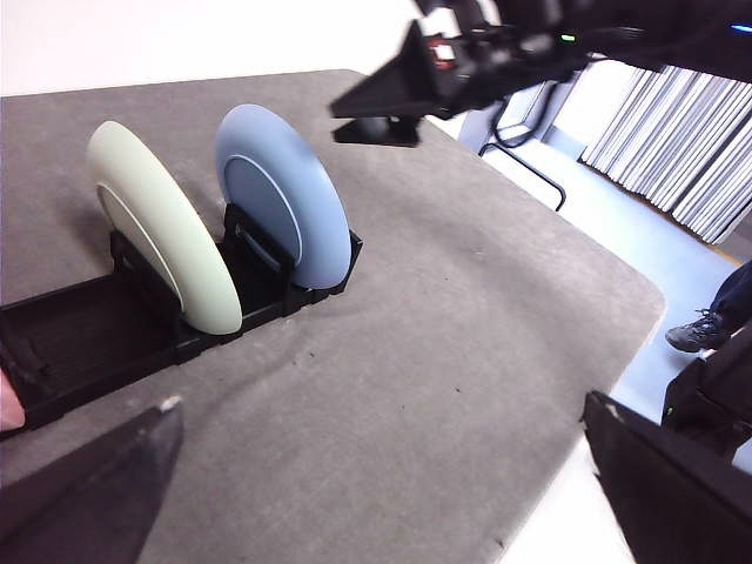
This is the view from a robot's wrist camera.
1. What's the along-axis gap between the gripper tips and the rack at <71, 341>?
Something like 31.5cm.
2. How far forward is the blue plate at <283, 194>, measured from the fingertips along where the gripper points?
Around 36.4cm forward.
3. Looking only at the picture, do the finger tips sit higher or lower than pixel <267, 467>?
The finger tips are higher in the picture.
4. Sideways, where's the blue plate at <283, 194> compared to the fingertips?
I'd say 9.1cm left.
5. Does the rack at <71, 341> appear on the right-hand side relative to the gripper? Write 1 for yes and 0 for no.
0
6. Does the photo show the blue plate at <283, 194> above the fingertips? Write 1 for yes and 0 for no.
1.
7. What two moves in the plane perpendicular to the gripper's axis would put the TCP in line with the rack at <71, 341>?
Move the gripper 27.5cm left and 14.1cm down.
